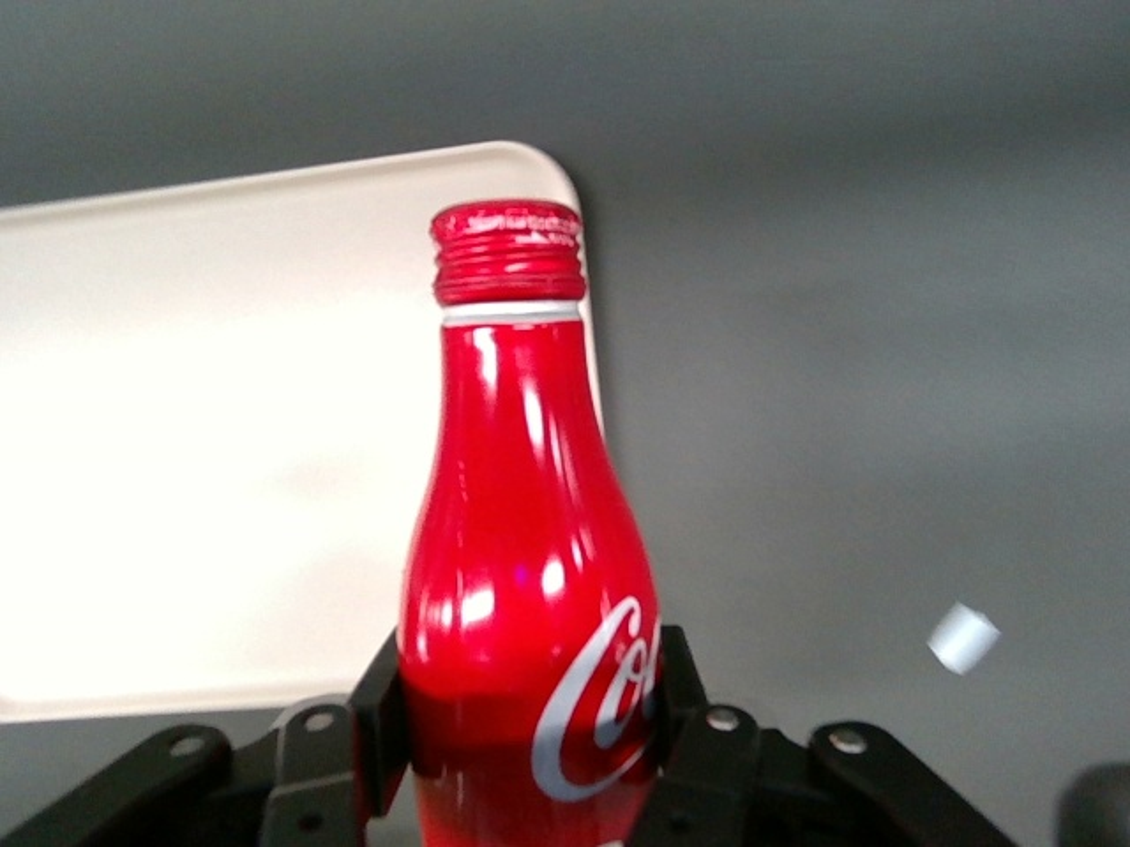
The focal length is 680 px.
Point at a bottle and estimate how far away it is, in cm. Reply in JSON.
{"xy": [527, 634], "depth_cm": 11.6}
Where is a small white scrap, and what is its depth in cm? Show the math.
Position in the image: (966, 634)
Edges: (939, 660), (983, 616)
Span in the image = √((983 − 939)² + (660 − 616)²) = 62 px
Real span ≈ 3.1 cm
Depth = focal length × real span ÷ span in the image = 680 × 3.1 ÷ 62 = 34.0 cm
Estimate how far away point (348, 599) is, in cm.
35.1
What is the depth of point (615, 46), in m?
0.301
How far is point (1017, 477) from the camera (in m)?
0.323
